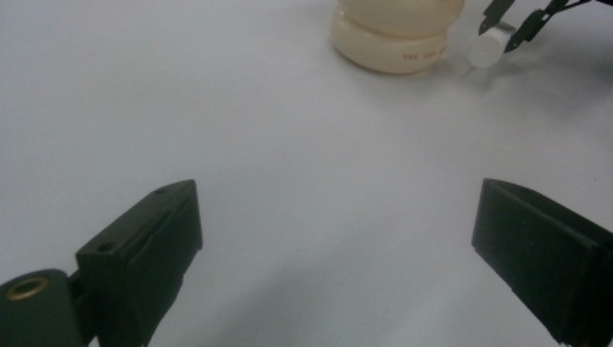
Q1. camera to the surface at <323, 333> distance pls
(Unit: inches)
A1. about 5.1 inches

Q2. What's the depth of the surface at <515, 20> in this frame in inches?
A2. about 15.0 inches

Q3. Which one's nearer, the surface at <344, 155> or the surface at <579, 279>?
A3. the surface at <579, 279>

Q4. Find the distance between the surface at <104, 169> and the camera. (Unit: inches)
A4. about 6.8 inches

